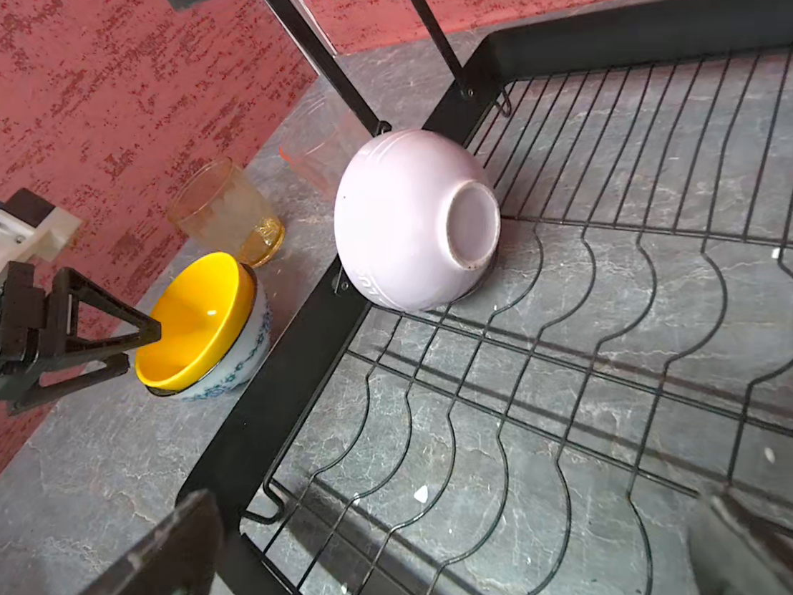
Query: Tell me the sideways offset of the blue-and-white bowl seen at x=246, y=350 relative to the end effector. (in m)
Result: 0.153m left
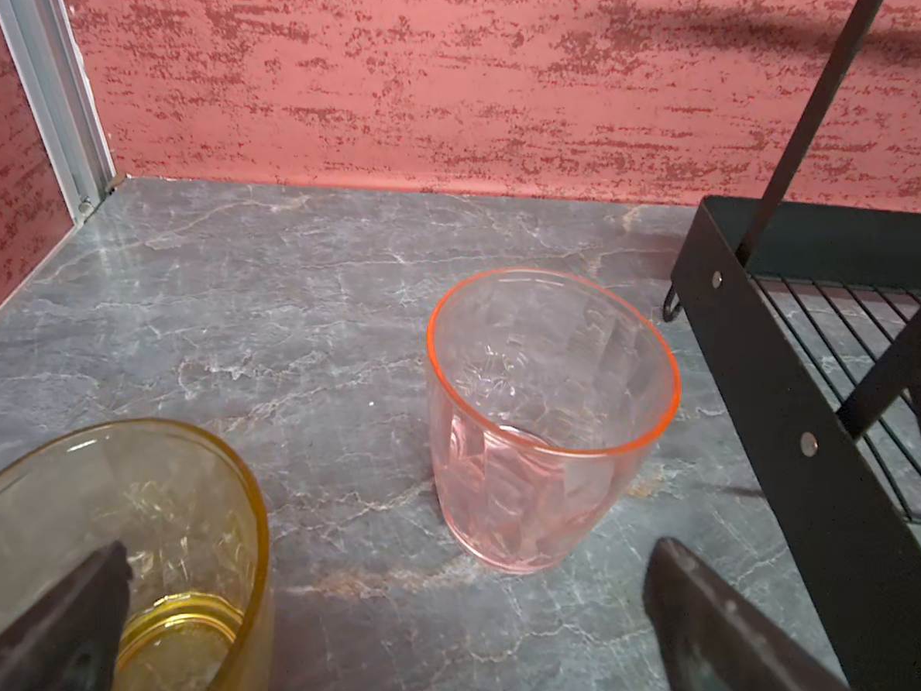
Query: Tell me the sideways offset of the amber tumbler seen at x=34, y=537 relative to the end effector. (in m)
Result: 0.097m left
